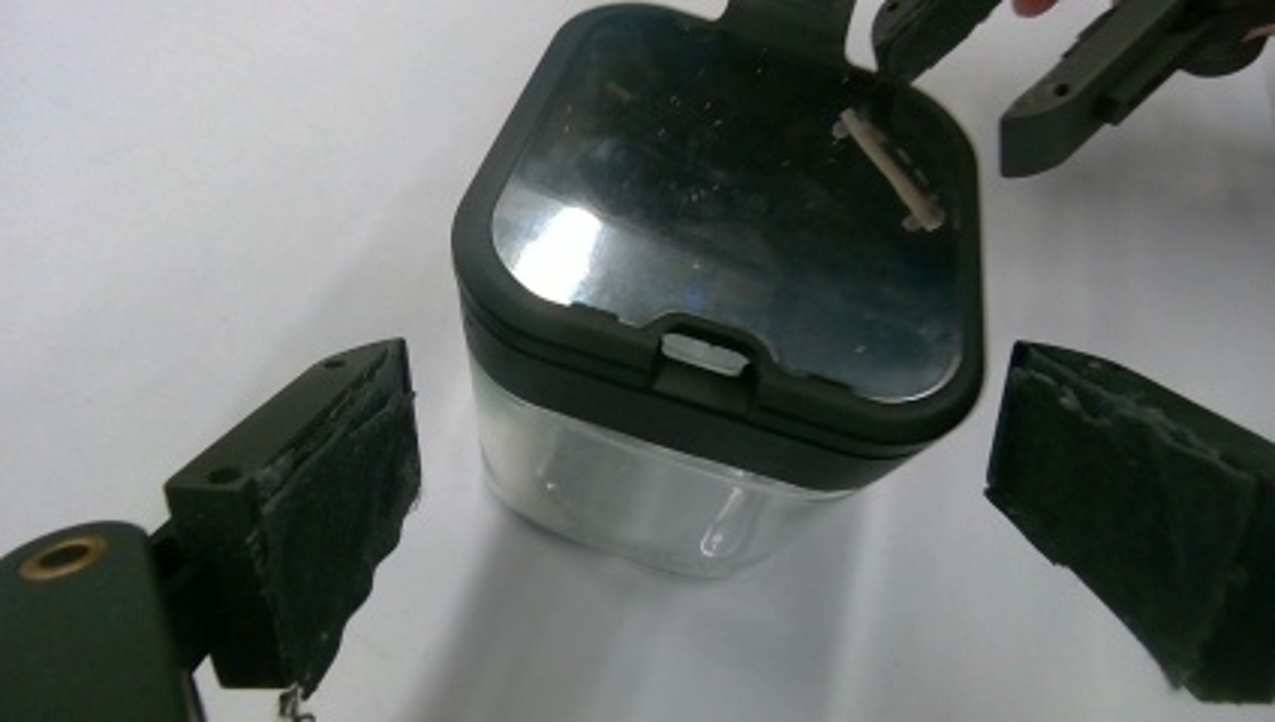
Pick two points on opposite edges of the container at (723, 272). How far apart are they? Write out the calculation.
Real size ≈ 7.5 cm
Edge pixels: (462, 295), (982, 282)
Size in the image = √((982 − 462)² + (295 − 282)²) = 520 px
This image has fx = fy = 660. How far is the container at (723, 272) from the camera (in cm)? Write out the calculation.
Distance = focal length × real size ÷ size in the image = 660 × 7.5 ÷ 520 = 9.5 cm
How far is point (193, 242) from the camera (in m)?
0.178
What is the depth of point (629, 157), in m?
0.098
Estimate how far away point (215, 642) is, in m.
0.065
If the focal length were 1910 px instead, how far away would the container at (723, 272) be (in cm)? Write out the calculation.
Distance = focal length × real size ÷ size in the image = 1910 × 7.5 ÷ 520 = 27.5 cm
